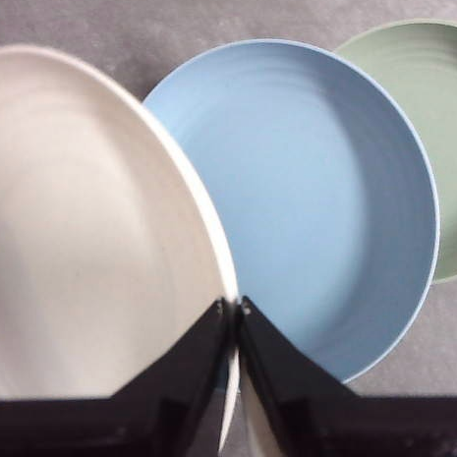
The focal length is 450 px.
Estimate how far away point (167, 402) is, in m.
0.06
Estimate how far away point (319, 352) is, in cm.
25.3
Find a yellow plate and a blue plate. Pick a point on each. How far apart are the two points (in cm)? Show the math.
Yellow plate: at (59, 232), depth ≈ 18.6 cm
Blue plate: at (323, 202), depth ≈ 25.9 cm
Difference across the image ≈ 12.6 cm
Depth difference = 25.9 - 18.6 = 7.3 cm
Straight-line distance = √(difference across the image² + depth difference²) = √(12.6² + 7.3²) = 14.6 cm
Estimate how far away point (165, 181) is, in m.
0.15
